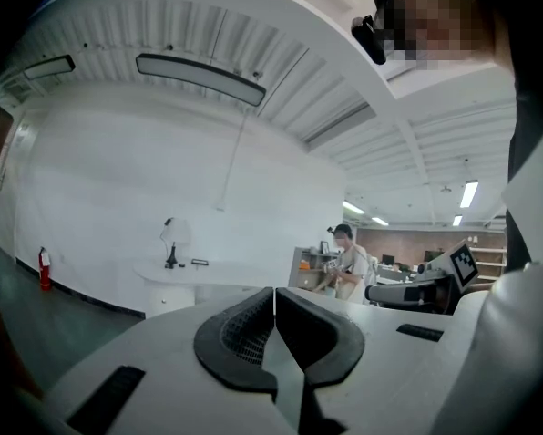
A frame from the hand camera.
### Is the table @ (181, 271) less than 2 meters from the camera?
Yes

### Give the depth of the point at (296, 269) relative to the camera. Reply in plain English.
The distance from the camera to the point at (296, 269) is 1.64 meters.

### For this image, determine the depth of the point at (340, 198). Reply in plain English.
The range from the camera to the point at (340, 198) is 2.18 meters.

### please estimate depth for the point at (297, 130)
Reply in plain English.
The distance between the lens and the point at (297, 130) is 1.68 meters.

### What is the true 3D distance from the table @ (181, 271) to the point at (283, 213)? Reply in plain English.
Measured in 3D, the distance from the table @ (181, 271) to the point at (283, 213) is 1.21 meters.

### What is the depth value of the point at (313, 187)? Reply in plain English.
The depth of the point at (313, 187) is 1.88 meters.

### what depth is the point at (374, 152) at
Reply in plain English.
The camera depth at the point at (374, 152) is 1.65 meters.

